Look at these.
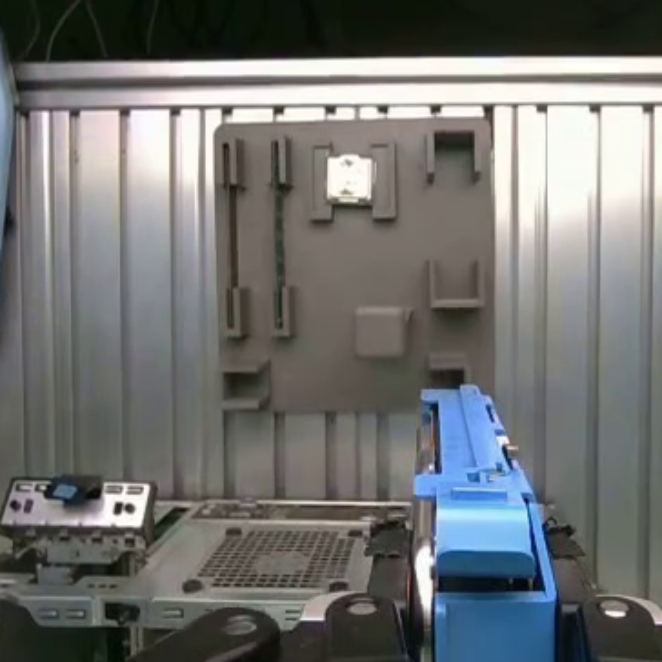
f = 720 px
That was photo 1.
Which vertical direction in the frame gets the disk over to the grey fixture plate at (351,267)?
up
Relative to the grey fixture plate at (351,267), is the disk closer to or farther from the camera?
closer
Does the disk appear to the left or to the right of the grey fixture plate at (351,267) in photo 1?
right
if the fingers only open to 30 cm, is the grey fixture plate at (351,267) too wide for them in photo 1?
no
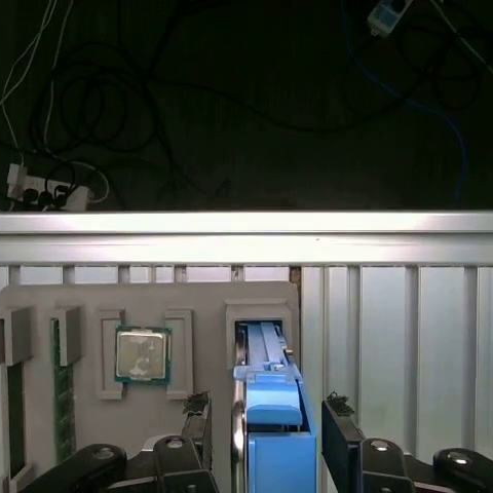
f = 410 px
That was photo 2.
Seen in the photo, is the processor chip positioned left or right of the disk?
left
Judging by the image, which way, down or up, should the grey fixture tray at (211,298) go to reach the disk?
down
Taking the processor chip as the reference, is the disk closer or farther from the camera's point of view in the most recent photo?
closer
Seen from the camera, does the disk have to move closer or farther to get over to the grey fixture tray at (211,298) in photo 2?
farther
